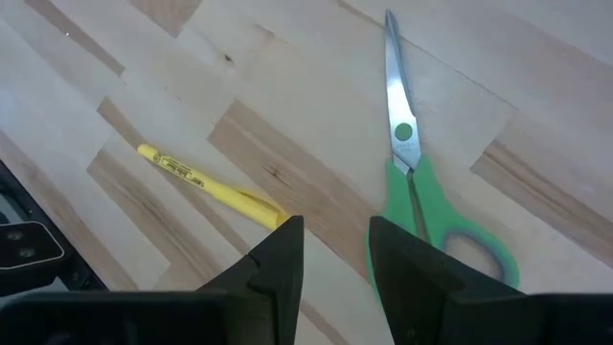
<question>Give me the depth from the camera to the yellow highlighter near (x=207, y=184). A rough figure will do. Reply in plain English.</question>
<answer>I'd say 22 cm.</answer>
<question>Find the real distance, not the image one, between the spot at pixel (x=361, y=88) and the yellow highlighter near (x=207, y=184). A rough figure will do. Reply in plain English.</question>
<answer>Close to 12 cm.</answer>
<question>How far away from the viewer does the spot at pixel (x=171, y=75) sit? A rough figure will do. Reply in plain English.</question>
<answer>Somewhere near 24 cm.</answer>
